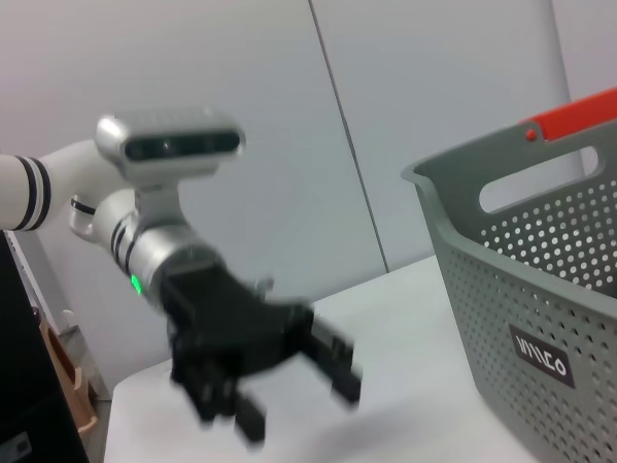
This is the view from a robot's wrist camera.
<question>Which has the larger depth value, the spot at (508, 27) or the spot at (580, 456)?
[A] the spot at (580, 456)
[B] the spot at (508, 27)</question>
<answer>[B] the spot at (508, 27)</answer>
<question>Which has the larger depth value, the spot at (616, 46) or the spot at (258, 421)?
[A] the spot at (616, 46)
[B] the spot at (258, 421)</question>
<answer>[A] the spot at (616, 46)</answer>
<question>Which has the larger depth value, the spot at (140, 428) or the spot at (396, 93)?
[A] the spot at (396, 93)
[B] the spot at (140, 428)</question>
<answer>[A] the spot at (396, 93)</answer>
